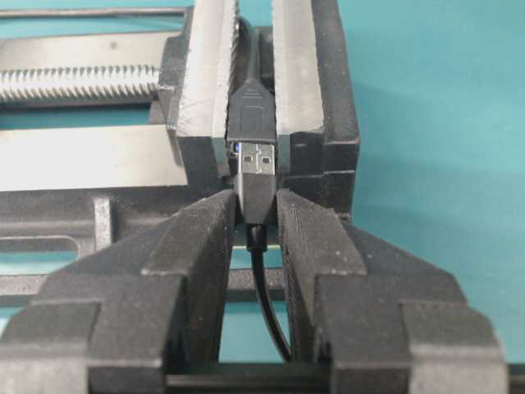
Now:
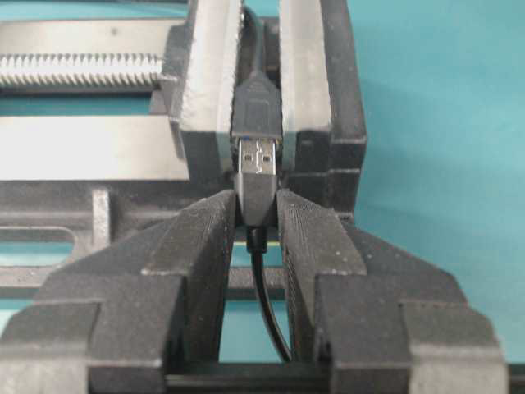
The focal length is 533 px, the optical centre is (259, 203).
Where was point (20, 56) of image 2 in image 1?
[22, 71]
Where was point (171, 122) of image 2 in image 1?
[169, 130]
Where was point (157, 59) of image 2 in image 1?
[154, 70]
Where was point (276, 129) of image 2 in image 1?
[270, 133]
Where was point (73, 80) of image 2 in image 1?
[73, 93]
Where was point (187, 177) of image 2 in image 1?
[185, 183]
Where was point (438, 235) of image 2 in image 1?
[434, 234]
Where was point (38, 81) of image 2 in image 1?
[40, 95]
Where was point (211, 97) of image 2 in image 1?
[206, 104]
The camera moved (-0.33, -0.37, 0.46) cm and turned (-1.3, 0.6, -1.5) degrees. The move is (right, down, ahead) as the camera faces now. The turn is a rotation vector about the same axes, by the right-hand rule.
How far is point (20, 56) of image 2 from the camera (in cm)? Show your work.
Match in image 1: (22, 71)
Lens distortion: small
With the camera's turn undone = (22, 71) rotated by (1.3, -0.6, 1.5) degrees = (18, 51)
Shift in y = 51 - 56 = -5 px, too small to triangulate
Depth: about 24.6 cm
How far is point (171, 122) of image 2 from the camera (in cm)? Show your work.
Match in image 1: (169, 130)
Lens distortion: small
With the camera's turn undone = (169, 130) rotated by (1.3, -0.6, 1.5) degrees = (165, 115)
Shift in y = 115 - 122 = -7 px, too small to triangulate
Depth: about 21.0 cm
